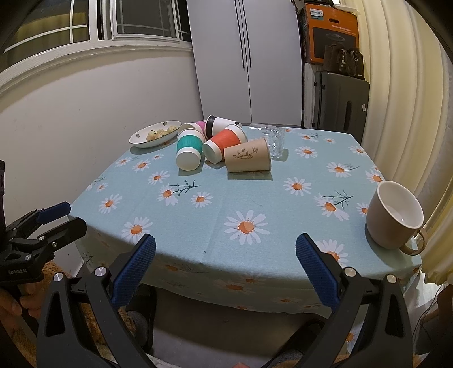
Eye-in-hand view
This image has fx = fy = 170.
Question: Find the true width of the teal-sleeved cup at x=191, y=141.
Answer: Roughly 5.9 cm

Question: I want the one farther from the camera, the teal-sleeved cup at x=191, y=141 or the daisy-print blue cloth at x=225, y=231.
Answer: The teal-sleeved cup

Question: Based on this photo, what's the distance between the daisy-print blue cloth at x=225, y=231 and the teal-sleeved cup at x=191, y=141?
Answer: Roughly 23.1 cm

